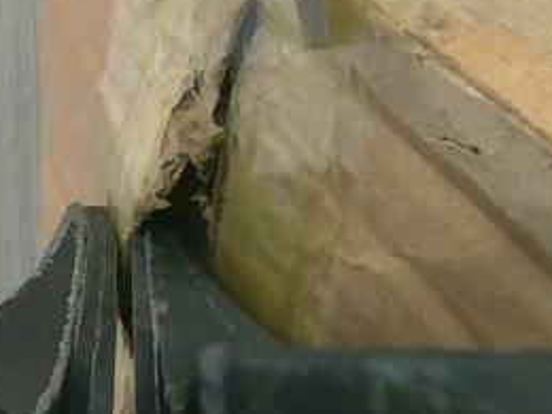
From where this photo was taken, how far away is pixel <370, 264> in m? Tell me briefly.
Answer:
Roughly 0.102 m from the viewpoint.
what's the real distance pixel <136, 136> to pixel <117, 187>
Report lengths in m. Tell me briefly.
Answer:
0.011 m
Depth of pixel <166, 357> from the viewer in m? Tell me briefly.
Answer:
Looks like 0.083 m.
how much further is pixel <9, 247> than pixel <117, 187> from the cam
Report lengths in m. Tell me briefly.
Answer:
Approximately 0.275 m.
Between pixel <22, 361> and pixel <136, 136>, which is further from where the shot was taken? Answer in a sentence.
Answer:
Pixel <136, 136> is farther.
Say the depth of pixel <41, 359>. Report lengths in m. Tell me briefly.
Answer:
0.080 m from the camera.
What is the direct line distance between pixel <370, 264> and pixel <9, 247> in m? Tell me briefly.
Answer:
0.339 m
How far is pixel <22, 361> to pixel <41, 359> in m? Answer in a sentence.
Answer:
That's roughly 0.002 m.
